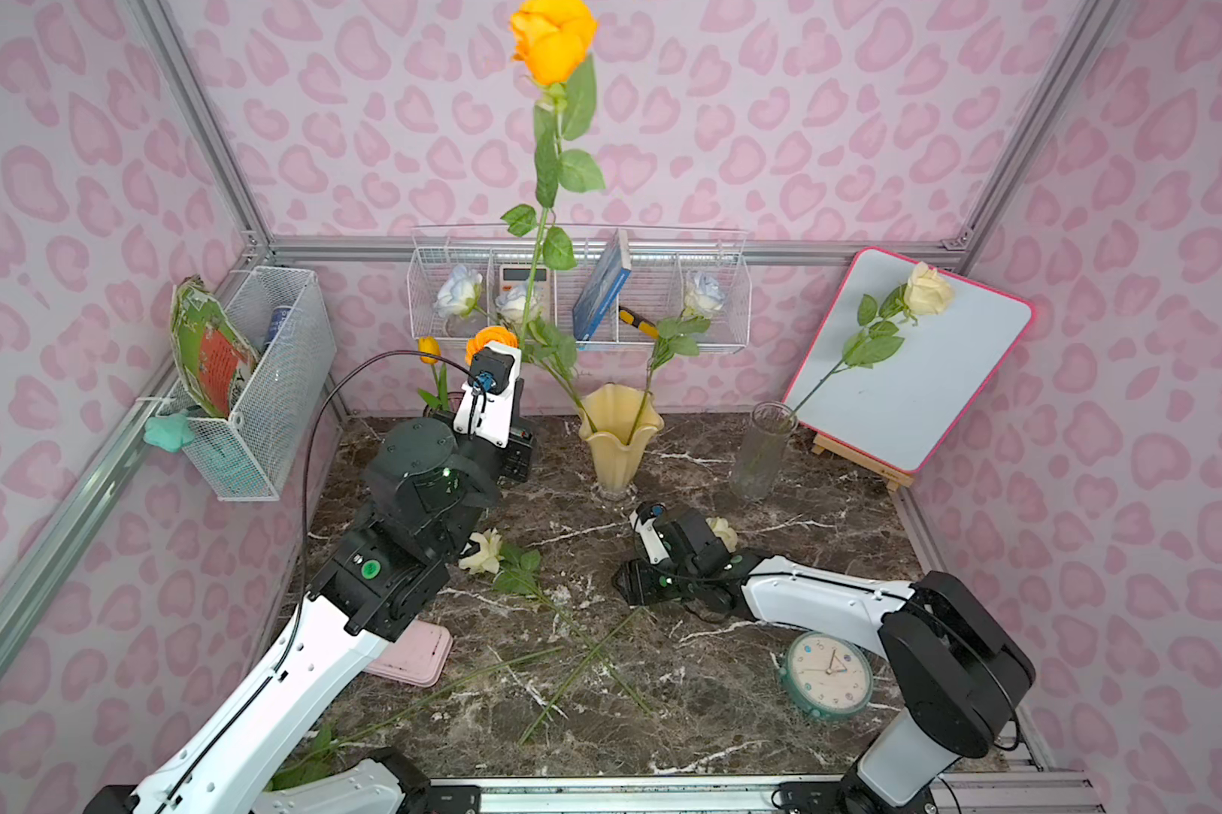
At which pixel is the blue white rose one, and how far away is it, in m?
(459, 295), 0.806 m
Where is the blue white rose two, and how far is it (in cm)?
(704, 295), 83.8 cm
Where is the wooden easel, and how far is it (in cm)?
(860, 462), 110.4 cm
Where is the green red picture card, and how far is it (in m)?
(214, 358), 0.770 m
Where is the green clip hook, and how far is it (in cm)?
(173, 431), 63.8 cm
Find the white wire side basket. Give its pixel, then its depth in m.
(248, 455), 0.747 m
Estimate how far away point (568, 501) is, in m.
1.087
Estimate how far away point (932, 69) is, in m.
0.787
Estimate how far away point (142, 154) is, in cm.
72.4
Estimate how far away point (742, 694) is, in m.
0.851
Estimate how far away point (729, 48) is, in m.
0.775
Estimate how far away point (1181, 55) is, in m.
0.648
